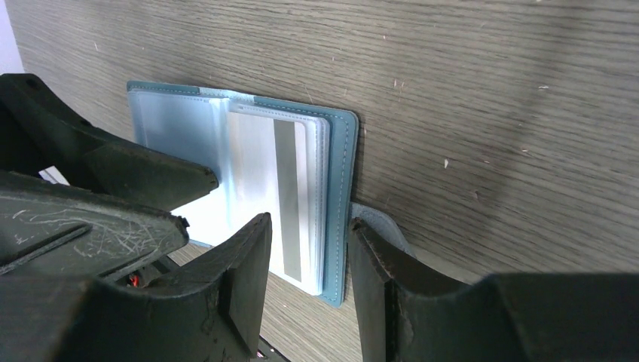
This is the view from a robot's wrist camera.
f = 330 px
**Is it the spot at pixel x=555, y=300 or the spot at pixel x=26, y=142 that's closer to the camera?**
spot at pixel x=555, y=300

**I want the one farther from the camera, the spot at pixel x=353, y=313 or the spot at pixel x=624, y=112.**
spot at pixel x=353, y=313

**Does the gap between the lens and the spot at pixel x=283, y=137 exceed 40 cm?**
nope

